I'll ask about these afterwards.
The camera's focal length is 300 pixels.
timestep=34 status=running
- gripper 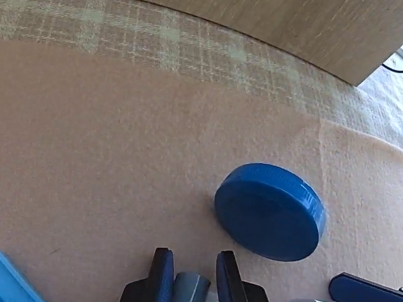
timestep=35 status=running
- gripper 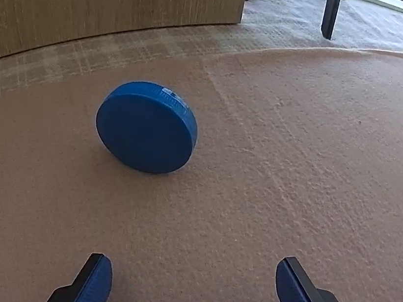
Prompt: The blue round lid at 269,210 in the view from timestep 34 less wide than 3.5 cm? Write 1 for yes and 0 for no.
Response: 0

